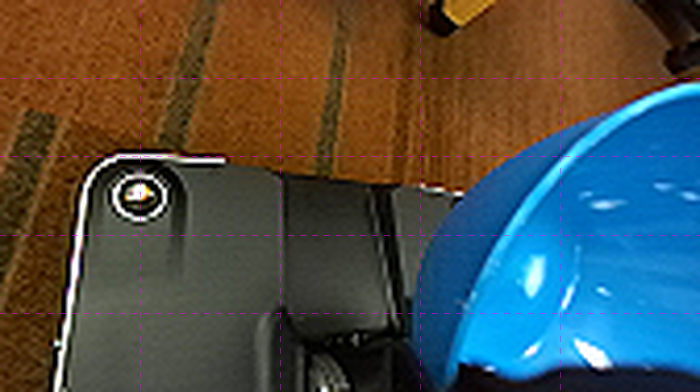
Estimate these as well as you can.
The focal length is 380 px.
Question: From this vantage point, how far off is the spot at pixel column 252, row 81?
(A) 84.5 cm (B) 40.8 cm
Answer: A

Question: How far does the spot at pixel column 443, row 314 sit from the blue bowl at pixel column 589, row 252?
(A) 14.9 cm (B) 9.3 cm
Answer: B

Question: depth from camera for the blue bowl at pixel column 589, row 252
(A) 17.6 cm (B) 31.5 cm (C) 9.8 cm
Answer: A

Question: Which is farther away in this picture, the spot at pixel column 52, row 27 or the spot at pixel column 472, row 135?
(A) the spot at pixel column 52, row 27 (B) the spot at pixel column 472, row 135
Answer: B

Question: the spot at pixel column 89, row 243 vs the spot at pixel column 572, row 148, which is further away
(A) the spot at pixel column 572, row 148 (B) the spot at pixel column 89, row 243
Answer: B

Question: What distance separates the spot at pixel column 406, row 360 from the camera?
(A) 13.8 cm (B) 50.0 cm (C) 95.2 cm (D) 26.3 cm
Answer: A

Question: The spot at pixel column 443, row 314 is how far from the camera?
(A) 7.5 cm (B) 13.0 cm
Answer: B

